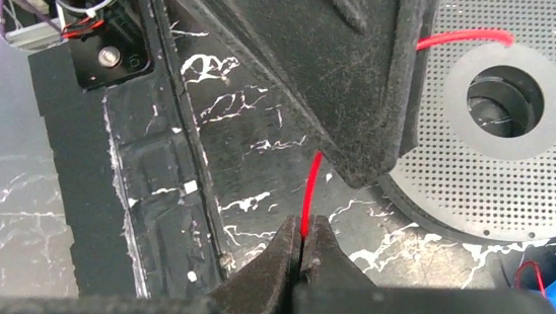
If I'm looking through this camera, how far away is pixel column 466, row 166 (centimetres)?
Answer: around 29.0 centimetres
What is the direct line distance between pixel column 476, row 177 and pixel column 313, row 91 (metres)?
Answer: around 0.230 metres
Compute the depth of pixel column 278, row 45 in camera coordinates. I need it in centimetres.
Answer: around 9.5 centimetres
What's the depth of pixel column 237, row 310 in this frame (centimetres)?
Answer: around 7.3 centimetres
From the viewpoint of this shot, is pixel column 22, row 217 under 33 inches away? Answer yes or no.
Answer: yes
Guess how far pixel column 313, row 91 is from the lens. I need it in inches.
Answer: around 3.8 inches
